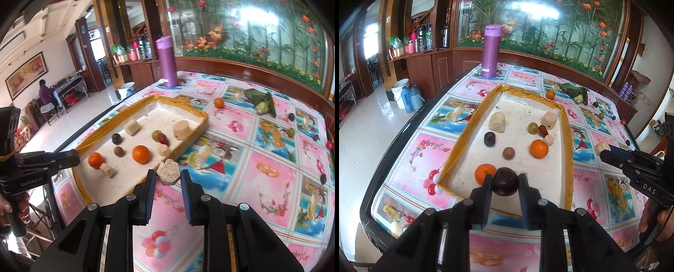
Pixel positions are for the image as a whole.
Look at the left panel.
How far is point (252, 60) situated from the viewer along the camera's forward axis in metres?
0.82

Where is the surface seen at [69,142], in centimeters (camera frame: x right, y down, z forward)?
(-33.0, 1.0, 34.6)

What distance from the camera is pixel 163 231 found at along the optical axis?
0.15m

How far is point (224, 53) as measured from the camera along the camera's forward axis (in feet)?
3.14

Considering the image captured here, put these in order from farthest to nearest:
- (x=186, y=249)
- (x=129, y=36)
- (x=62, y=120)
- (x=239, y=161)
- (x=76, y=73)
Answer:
(x=76, y=73) → (x=62, y=120) → (x=129, y=36) → (x=239, y=161) → (x=186, y=249)

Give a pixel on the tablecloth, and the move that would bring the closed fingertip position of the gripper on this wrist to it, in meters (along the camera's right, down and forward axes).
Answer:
(241, 180), offset (0.128, 0.034, 0.060)

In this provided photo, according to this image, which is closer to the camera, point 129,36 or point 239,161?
point 239,161

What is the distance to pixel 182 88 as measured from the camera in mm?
487

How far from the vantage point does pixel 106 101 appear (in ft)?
8.48

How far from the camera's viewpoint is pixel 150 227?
159 mm

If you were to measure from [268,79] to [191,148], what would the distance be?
1.15 metres

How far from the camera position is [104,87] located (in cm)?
341.7

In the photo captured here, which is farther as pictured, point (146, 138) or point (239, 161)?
point (146, 138)

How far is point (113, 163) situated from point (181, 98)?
12.14 inches

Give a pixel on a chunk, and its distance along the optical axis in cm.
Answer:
(169, 172), 11.8 cm

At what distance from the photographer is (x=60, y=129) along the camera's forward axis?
2.15 m

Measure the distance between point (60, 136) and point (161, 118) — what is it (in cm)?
267.0

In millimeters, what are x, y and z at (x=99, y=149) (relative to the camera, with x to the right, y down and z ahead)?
(-171, 25, 298)

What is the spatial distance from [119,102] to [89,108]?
268.4 cm
